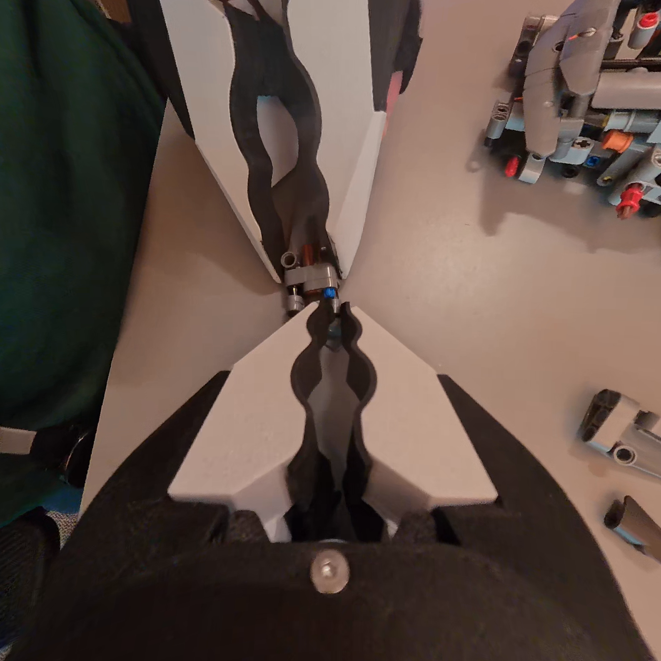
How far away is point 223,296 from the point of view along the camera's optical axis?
163mm

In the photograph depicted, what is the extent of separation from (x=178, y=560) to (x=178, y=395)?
0.112 m

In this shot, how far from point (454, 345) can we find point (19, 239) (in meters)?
0.173

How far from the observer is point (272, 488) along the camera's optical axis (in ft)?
0.217

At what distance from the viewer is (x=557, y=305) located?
0.494 ft

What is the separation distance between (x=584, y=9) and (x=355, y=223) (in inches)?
5.32

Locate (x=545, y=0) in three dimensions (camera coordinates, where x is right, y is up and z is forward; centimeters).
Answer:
(12.3, 18.9, 19.7)

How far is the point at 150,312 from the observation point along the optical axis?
163 mm

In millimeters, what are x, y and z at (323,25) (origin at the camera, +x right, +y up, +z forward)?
(-2, 91, 104)

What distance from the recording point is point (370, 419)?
0.259ft

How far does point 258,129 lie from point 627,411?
178 mm

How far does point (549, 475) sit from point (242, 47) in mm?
153

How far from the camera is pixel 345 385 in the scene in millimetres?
148

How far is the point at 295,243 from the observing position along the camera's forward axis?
167 mm

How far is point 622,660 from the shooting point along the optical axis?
0.140 feet

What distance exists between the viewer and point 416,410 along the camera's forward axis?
3.20 inches

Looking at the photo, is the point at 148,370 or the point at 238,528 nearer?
the point at 238,528

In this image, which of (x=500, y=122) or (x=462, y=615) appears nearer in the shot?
(x=462, y=615)

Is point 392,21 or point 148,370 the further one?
point 148,370

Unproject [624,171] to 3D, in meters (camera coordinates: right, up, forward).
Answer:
(0.131, 0.070, 0.150)

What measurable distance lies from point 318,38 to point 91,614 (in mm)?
146

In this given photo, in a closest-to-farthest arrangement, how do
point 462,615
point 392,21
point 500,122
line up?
point 462,615
point 392,21
point 500,122

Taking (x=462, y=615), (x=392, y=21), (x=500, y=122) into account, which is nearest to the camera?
(x=462, y=615)
